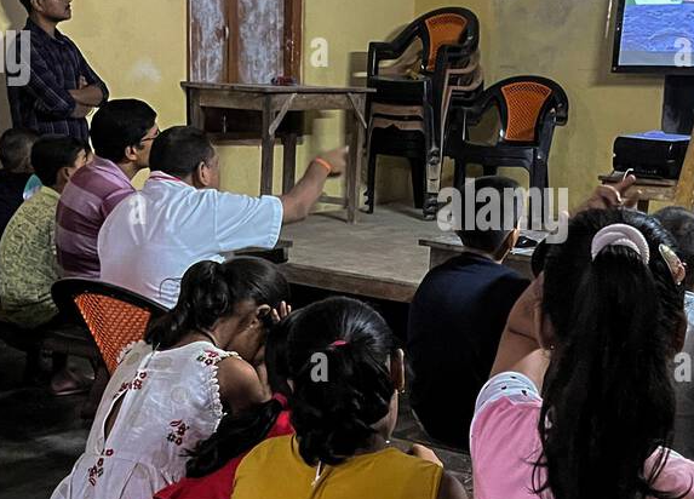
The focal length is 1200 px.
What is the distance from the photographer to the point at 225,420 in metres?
1.94

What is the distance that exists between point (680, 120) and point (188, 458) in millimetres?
5039

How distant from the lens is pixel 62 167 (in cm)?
442

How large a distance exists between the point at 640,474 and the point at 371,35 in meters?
6.37

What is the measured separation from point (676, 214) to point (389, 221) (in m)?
3.86

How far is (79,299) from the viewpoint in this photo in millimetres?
3440

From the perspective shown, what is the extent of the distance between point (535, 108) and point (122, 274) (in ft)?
11.9

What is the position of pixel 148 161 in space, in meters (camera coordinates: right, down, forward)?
(-0.63, -0.28, 3.95)

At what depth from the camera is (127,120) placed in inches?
155

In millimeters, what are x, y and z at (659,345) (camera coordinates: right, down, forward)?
(363, 112, 1364)

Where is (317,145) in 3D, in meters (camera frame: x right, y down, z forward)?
(-0.17, -0.62, 7.28)

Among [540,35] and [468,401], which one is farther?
[540,35]

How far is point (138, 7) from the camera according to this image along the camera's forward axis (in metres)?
6.38

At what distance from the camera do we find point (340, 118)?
7.35m

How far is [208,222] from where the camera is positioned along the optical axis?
3577 mm

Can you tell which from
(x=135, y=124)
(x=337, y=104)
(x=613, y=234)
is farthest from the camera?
(x=337, y=104)

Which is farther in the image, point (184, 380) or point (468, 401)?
point (468, 401)

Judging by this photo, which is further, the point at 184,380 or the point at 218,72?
the point at 218,72

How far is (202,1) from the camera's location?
6.69 m

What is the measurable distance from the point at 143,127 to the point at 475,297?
1632 mm

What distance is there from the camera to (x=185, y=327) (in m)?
2.28

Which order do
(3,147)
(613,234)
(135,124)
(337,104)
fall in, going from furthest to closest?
(337,104), (3,147), (135,124), (613,234)

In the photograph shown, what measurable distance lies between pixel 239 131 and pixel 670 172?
280 centimetres
